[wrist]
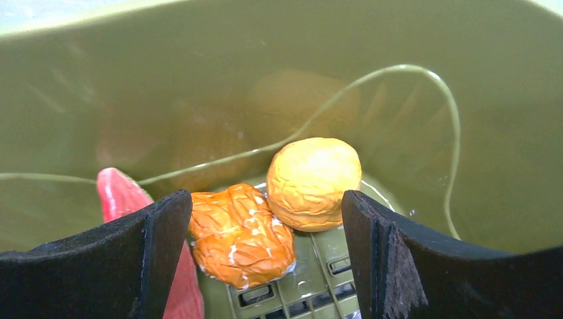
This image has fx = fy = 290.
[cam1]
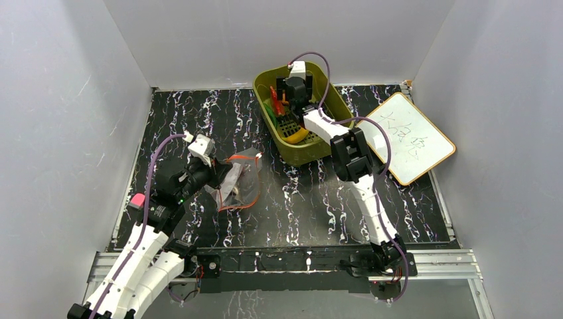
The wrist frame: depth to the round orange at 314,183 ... 16.0 centimeters
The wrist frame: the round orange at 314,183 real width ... 5.6 centimeters
